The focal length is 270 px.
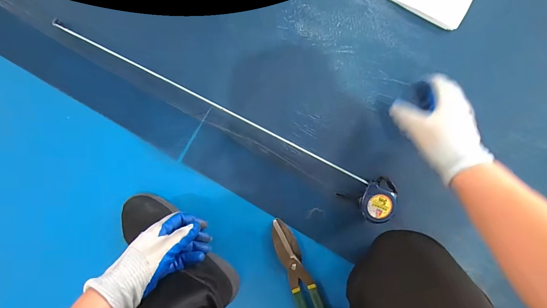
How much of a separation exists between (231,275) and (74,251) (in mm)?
1310

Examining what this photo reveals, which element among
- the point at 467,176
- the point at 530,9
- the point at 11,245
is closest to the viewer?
the point at 467,176

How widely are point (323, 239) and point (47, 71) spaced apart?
0.58 metres

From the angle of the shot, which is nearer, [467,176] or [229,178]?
[467,176]

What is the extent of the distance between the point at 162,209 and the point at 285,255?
23.9 cm

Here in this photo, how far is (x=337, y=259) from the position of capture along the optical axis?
53.0 centimetres

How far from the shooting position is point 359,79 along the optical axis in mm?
475

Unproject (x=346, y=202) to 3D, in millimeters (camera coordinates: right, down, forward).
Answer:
(134, 88, 502)

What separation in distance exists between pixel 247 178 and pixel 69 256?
53.61 inches

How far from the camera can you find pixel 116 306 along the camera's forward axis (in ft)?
1.01

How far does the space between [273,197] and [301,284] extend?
0.570ft

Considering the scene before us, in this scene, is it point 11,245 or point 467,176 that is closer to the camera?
point 467,176

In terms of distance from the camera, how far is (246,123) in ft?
1.58

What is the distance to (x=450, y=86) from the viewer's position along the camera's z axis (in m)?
0.38

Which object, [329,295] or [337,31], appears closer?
[337,31]

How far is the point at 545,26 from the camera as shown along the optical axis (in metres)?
0.45

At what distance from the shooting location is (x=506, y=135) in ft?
1.61

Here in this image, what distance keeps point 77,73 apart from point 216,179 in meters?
0.31

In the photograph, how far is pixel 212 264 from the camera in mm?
488

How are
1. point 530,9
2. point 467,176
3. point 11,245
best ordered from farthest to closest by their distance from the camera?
point 11,245 → point 530,9 → point 467,176

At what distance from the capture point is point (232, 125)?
48.5cm

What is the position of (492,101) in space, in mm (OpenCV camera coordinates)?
(383, -92, 482)

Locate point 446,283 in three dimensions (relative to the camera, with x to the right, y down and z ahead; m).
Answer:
(0.235, 0.176, 0.374)
